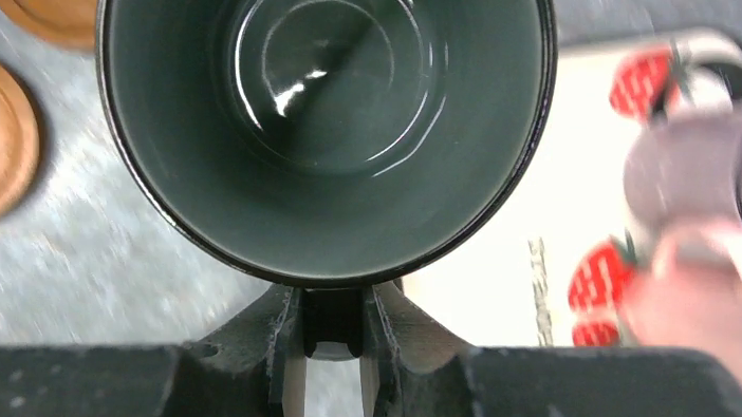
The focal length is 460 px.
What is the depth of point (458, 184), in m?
0.10
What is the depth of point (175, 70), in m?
0.10
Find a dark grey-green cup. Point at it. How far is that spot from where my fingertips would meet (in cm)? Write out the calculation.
Where the fingertips would meet: at (334, 264), depth ≈ 15.0 cm
Dark grey-green cup: at (327, 84), depth ≈ 12.5 cm
Ahead = object depth − fingertip depth = 12.5 − 15.0 = -2.5 cm
Right of the fingertips ≈ -0.2 cm
Down from the fingertips ≈ -5.2 cm
Distance = √(ahead² + right² + down²) = √((-2.5)² + (-0.2)² + (-5.2)²) = 5.8 cm
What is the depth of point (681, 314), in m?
0.26
